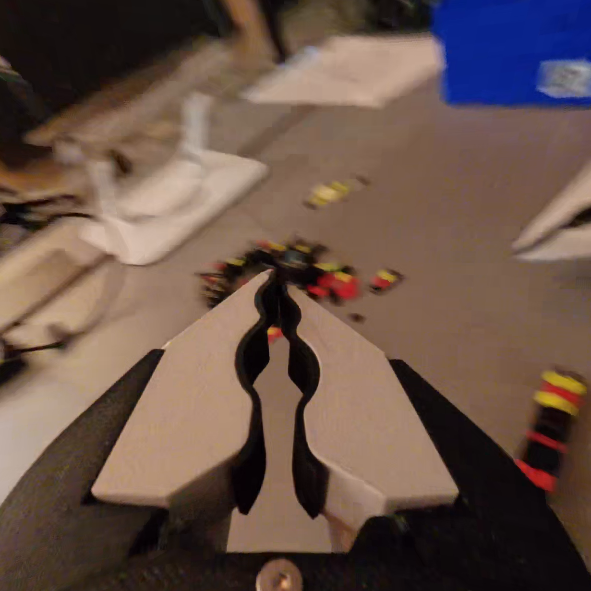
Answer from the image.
distance from camera to the point at (550, 215) in cm? 23.8
Of the two, the point at (383, 242) and the point at (550, 89), which is closest to the camera? point at (383, 242)
am i right that the point at (433, 331) is further from camera than the point at (104, 255) no
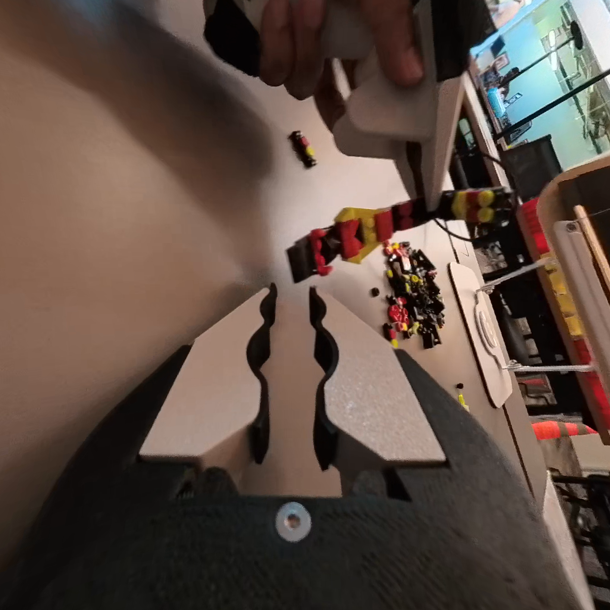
distance from camera to the point at (304, 301) in cm? 19.1
Of the two, the point at (377, 437) and the point at (284, 125), which is closest to the camera? point at (377, 437)
am i right that the point at (543, 249) is further from camera than the point at (322, 64) yes
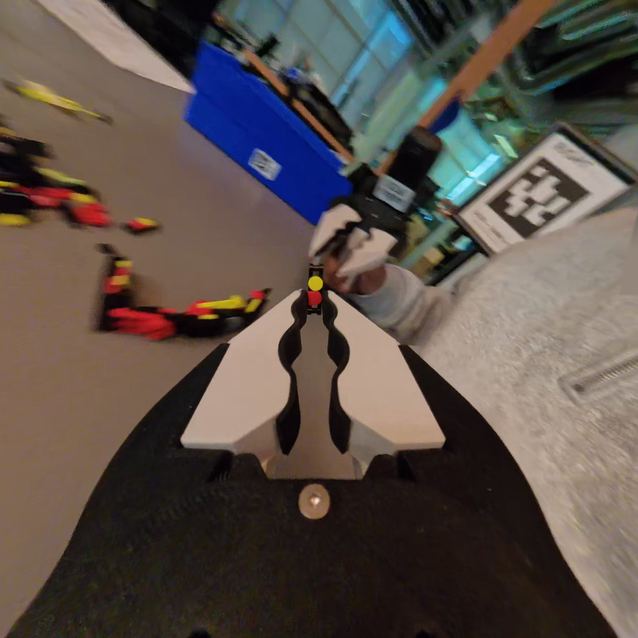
distance from camera to the point at (379, 586) in cm? 4.1
Of the two, the point at (574, 84) and the point at (356, 296), which is closest to the camera? point at (356, 296)
am i right that the point at (628, 561) is further from camera than the point at (311, 93) no
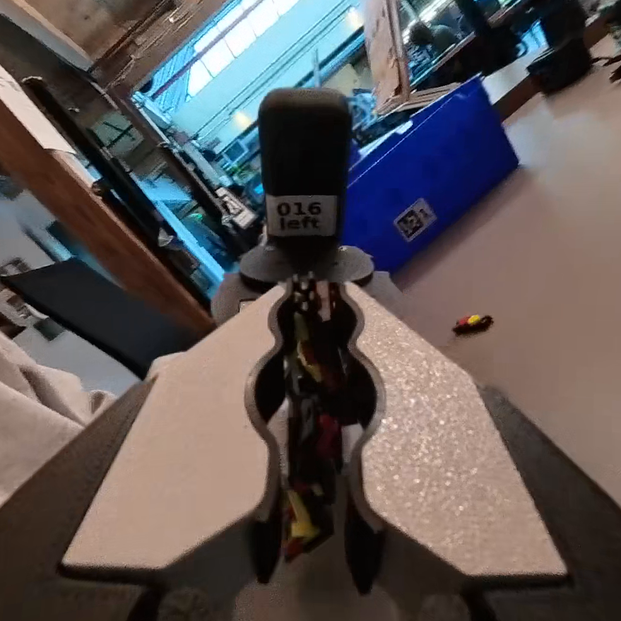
distance from camera to the point at (560, 161) in cm? 47.5
Of the two, the point at (162, 322) and the point at (526, 88), which is closest to the camera? point at (526, 88)
am i right that the point at (590, 266) is further from camera than the point at (113, 161) no
